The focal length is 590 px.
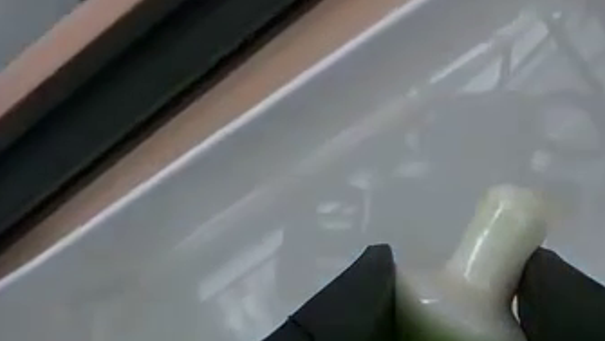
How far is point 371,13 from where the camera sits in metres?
0.14

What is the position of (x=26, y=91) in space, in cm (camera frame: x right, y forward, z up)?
(-6.4, 15.1, 1.9)

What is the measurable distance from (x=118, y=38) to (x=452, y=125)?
3.17 inches

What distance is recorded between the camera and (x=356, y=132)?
14.4 centimetres

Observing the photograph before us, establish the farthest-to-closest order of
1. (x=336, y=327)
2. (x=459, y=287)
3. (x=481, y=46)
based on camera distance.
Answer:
1. (x=481, y=46)
2. (x=459, y=287)
3. (x=336, y=327)

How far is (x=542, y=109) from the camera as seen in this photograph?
137 millimetres

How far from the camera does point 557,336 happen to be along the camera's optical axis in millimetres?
80

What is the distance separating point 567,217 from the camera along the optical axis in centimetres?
13.7

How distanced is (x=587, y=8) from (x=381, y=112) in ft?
0.18

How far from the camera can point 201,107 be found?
15.2 cm

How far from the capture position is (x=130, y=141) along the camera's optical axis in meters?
0.15

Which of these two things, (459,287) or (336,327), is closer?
(336,327)

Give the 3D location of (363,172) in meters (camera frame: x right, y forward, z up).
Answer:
(0.016, 0.146, 0.000)

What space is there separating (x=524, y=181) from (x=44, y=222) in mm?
122

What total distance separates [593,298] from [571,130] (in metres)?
0.07

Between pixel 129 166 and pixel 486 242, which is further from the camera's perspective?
pixel 129 166

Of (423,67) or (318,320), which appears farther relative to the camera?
(423,67)

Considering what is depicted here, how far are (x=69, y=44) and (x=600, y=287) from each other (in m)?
0.13

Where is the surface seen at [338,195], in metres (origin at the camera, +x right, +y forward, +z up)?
(0.010, 0.148, -0.006)

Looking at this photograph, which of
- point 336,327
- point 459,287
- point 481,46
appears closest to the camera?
point 336,327

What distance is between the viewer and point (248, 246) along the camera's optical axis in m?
0.15

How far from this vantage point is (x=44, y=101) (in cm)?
14.9

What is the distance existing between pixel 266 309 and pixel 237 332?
1.0cm
